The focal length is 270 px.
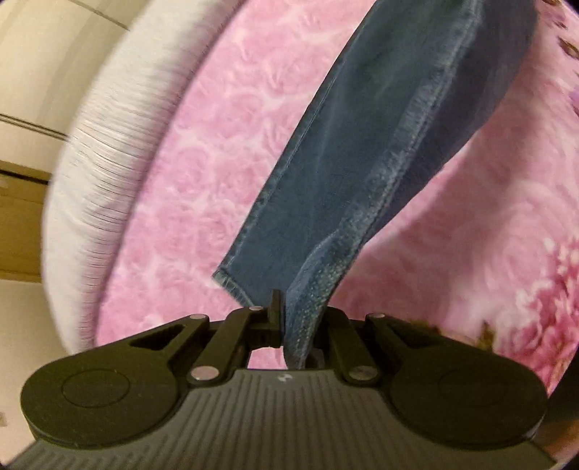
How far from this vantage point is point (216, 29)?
0.497m

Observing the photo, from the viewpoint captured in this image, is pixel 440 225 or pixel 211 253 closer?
pixel 440 225

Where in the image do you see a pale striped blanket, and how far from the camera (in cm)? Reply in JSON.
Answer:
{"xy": [94, 174], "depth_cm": 48.3}

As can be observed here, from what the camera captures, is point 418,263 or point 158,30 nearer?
point 418,263

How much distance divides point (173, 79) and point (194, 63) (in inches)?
2.56

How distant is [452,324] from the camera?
0.735ft

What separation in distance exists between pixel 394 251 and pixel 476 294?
0.101 m

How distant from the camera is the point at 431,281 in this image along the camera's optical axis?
244 mm

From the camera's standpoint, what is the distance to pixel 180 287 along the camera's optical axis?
1.408 feet

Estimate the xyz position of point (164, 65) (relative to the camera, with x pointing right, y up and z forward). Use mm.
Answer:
(-276, 375, 465)

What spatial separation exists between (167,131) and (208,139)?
0.509ft

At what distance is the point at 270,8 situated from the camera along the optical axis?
43.5 centimetres

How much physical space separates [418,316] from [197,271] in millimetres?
326

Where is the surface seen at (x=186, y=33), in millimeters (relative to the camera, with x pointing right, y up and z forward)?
(-235, 463, 458)

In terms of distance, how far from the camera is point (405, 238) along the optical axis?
0.869 feet

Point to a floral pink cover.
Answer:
(525,271)

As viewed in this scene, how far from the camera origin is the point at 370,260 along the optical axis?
0.282m

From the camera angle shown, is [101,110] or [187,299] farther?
[101,110]

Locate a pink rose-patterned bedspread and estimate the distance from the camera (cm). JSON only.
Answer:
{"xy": [203, 174], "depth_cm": 44.2}

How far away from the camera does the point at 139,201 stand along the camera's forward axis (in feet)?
1.770
